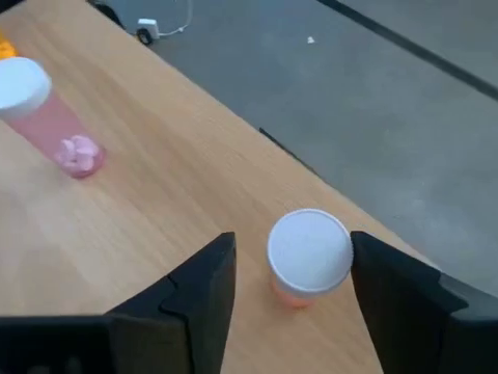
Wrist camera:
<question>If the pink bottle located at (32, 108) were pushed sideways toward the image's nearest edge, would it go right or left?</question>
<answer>left</answer>
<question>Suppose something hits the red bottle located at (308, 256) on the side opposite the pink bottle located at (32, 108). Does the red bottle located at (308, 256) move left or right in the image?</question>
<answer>left</answer>
